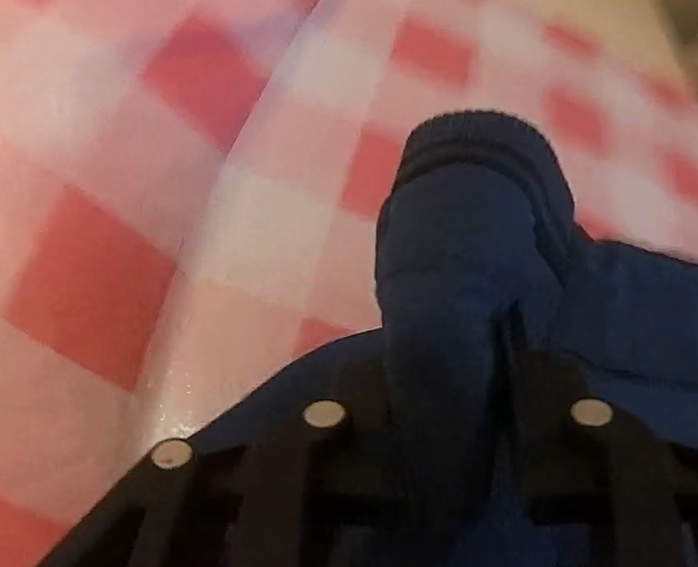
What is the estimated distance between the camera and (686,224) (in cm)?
31.1

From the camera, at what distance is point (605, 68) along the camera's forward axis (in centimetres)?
36.1

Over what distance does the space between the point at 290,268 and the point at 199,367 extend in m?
0.060

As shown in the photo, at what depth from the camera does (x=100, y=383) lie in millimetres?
174

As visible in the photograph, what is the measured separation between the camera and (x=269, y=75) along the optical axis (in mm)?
256

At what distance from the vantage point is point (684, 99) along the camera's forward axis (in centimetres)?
38.7

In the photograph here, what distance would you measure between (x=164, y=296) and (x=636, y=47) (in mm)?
873

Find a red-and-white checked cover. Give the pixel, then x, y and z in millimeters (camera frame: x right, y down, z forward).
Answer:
[51, 146], at (-121, -46, 171)

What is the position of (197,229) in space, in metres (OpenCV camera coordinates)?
(-0.067, -0.022, 0.215)

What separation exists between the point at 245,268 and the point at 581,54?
0.331 meters

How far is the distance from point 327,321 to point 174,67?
137 mm

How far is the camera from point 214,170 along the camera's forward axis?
226 millimetres

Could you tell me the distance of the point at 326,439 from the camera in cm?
8.5

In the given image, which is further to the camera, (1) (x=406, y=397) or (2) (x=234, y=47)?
(2) (x=234, y=47)

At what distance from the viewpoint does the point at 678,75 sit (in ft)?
2.377

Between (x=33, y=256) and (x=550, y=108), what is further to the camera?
(x=550, y=108)

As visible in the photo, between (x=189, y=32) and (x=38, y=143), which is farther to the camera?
(x=189, y=32)

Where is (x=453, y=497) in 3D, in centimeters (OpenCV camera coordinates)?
(1.9, 4.5, 9.7)
